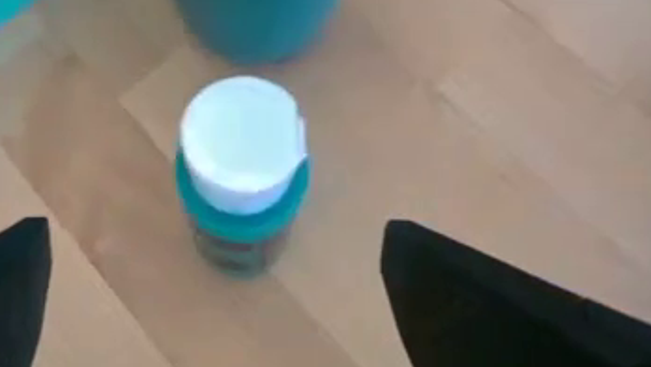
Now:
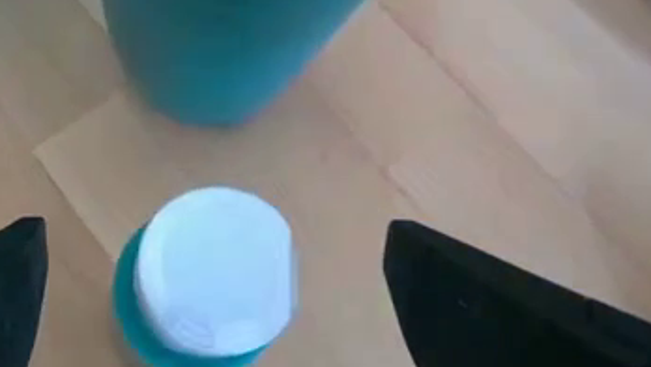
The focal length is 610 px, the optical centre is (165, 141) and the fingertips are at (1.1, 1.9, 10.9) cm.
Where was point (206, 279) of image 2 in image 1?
[230, 147]
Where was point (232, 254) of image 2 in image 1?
[249, 128]
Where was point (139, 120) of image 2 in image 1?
[204, 66]
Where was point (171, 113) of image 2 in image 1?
[229, 57]
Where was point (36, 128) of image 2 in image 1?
[119, 83]
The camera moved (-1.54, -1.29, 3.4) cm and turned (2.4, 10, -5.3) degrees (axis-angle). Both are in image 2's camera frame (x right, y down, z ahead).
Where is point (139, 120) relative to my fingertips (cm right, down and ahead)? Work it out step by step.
In image 1: (204, 66)
Lens distortion: small
With the camera's turn undone = (204, 66) rotated by (-2.4, -10, 5.3) degrees = (103, 91)
Disparity in x = 103 - 139 = -36 px
Pixels from centre = 103 - 165 = -62 px
Depth = (focal length * move right - pixels from centre * move ahead) / disparity = (610 * (-1.54) - (-62) * 3.4) / (-36) = (-939.4 - (-210.8)) / (-36) = -728.6 / (-36) = 20.2 cm
Right of the camera = (x - centre x) * depth / focal length = (139 - 165) * 20.2 / 610 = -0.9 cm
Down from the camera = (y - centre y) * depth / focal length = (120 - 141) * 20.2 / 610 = -0.7 cm
From the fingertips = (right, down, depth) - fingertips = (-0.9, -0.7, 20.2) - (1.1, 1.9, 10.9) = (-2.0, -2.6, 9.3) cm
Would closing now pinch that exact spot? no
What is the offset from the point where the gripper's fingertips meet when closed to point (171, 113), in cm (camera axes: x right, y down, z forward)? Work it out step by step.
In image 1: (229, 57)
Lens distortion: small
With the camera's turn undone = (229, 57) rotated by (-2.4, -10, 5.3) degrees = (129, 85)
Disparity in x = 129 - 171 = -42 px
Pixels from centre = 129 - 165 = -36 px
Depth = (focal length * move right - pixels from centre * move ahead) / disparity = (610 * (-1.54) - (-36) * 3.4) / (-42) = (-939.4 - (-122.4)) / (-42) = -817 / (-42) = 19.5 cm
Right of the camera = (x - centre x) * depth / focal length = (171 - 165) * 19.5 / 610 = 0.2 cm
Down from the camera = (y - centre y) * depth / focal length = (113 - 141) * 19.5 / 610 = -0.9 cm
From the fingertips = (right, down, depth) - fingertips = (0.2, -0.9, 19.5) - (1.1, 1.9, 10.9) = (-0.9, -2.8, 8.6) cm
Would closing now pinch that exact spot? no
